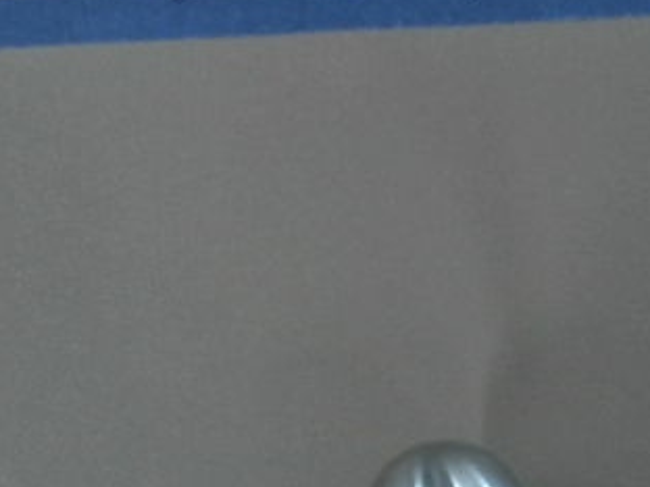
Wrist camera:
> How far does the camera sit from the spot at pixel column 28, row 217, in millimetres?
Estimated at 184 millimetres.
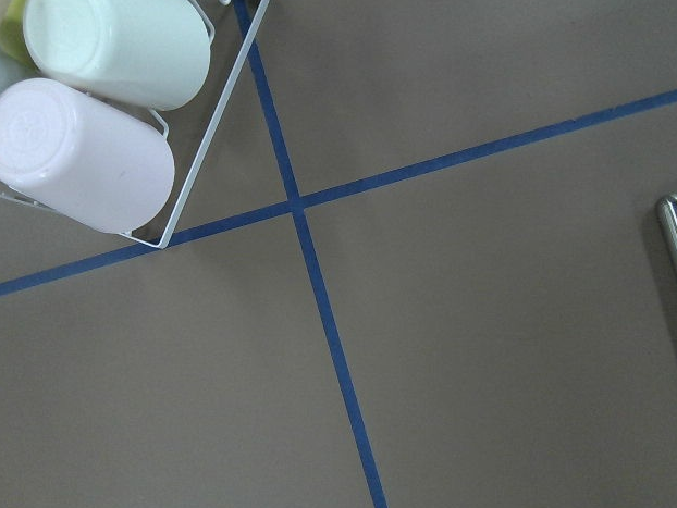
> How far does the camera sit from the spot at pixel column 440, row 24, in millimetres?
Estimated at 417 millimetres.
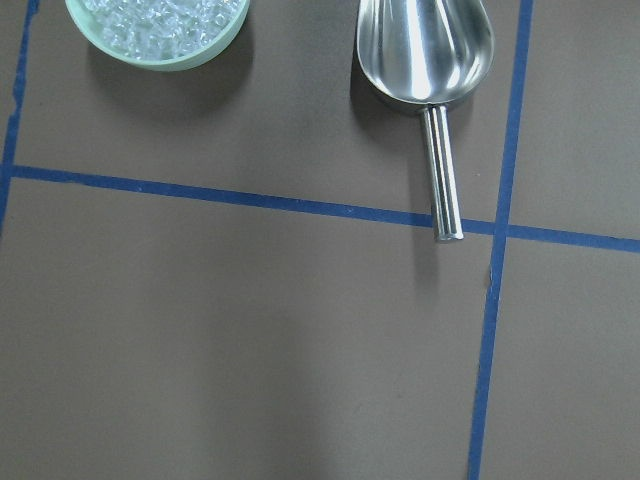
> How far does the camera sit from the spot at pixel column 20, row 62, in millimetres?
Estimated at 379 millimetres.
